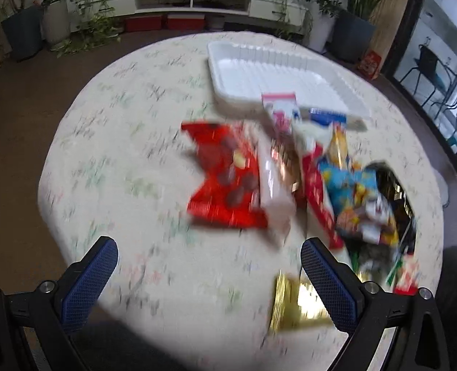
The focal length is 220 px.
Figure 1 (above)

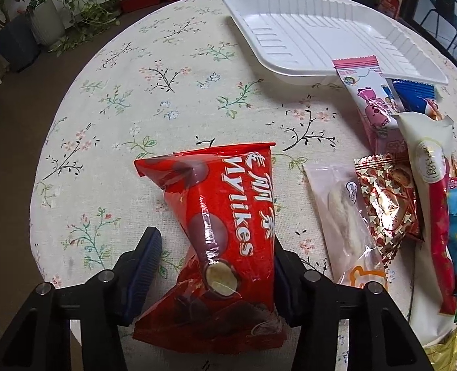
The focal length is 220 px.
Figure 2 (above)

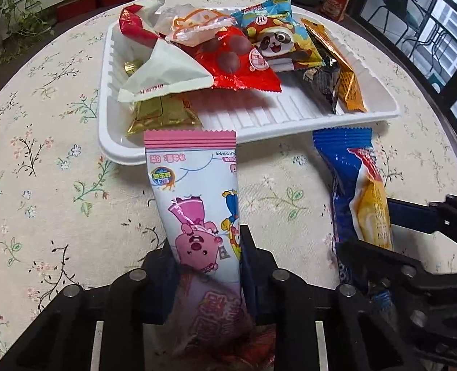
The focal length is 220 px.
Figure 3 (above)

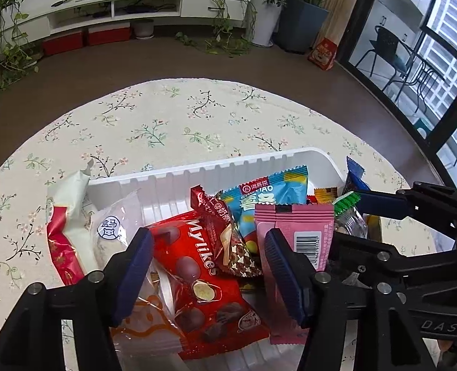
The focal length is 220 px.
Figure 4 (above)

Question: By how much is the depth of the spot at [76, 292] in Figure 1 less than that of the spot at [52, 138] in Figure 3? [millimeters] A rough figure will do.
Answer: 77 mm

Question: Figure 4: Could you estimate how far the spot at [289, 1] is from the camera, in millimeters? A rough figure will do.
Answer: 1342 mm

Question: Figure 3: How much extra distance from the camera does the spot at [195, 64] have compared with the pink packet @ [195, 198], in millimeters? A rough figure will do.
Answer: 31 mm

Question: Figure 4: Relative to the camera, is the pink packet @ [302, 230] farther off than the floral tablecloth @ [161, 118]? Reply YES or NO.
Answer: NO

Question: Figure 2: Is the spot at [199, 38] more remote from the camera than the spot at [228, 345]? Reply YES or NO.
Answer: YES

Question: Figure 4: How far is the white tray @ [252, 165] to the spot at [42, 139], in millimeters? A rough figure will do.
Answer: 251 mm

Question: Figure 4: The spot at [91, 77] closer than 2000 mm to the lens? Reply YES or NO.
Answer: YES

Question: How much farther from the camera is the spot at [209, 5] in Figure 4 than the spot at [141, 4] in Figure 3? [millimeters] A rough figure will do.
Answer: 1058 mm

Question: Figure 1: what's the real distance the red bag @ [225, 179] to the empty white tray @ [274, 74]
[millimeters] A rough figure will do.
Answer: 274 mm

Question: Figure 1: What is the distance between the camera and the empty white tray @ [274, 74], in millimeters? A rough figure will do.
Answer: 355 mm

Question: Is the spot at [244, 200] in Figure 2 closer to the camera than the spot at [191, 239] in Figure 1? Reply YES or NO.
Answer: YES

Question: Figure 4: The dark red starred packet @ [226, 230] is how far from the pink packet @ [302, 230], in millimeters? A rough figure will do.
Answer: 43 mm

